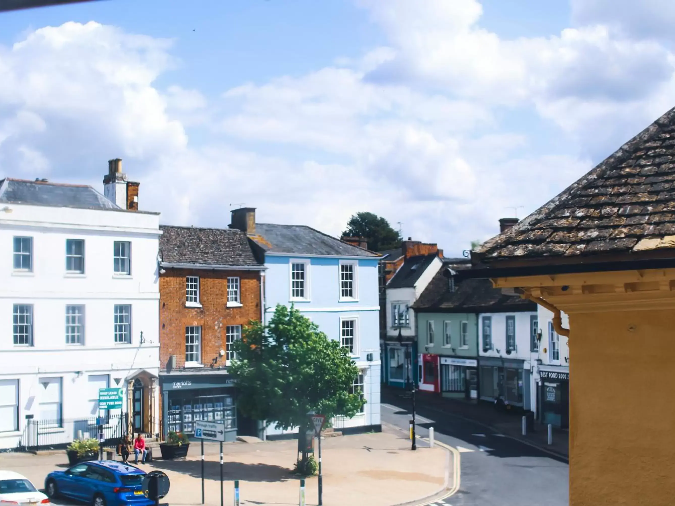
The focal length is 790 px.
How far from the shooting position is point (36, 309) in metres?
33.2

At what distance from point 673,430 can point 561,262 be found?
1651 millimetres

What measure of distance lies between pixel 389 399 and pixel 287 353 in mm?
22709

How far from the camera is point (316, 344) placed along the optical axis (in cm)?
3121

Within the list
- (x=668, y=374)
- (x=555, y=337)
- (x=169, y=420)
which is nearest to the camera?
(x=668, y=374)

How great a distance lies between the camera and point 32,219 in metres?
33.2

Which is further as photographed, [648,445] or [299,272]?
[299,272]

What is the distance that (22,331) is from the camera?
1303 inches

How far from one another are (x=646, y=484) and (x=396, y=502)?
843 inches

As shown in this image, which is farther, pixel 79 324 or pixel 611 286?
pixel 79 324

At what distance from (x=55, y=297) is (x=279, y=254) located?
1146 cm

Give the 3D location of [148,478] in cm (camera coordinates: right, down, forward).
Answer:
(-452, 538, 1890)

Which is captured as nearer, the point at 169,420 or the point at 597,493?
the point at 597,493

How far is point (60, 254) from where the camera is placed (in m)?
34.0

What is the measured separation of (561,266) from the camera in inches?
264

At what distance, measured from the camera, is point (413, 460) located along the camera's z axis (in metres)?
34.6

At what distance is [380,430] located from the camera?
4249cm

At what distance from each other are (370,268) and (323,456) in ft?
40.3

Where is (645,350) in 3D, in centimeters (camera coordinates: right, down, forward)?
(258, 82, 668)

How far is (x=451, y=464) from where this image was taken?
111 ft

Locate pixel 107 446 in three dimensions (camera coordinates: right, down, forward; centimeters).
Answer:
(-996, 840, 3429)

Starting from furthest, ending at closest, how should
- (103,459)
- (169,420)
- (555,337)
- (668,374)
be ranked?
(555,337) > (169,420) > (103,459) > (668,374)

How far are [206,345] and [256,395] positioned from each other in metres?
7.93
